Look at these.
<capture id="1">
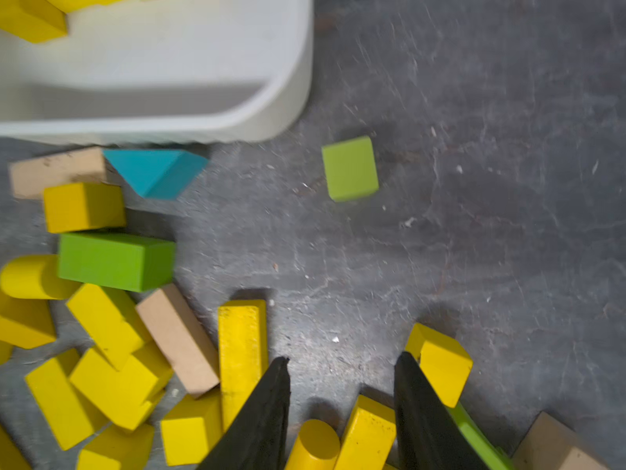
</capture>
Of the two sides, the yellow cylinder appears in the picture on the left.
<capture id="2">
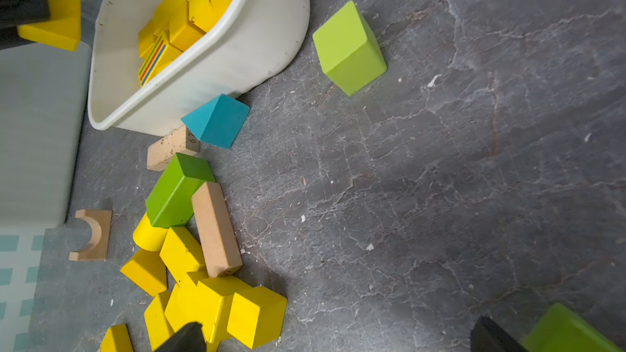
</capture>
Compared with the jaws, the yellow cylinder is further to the left in the image.
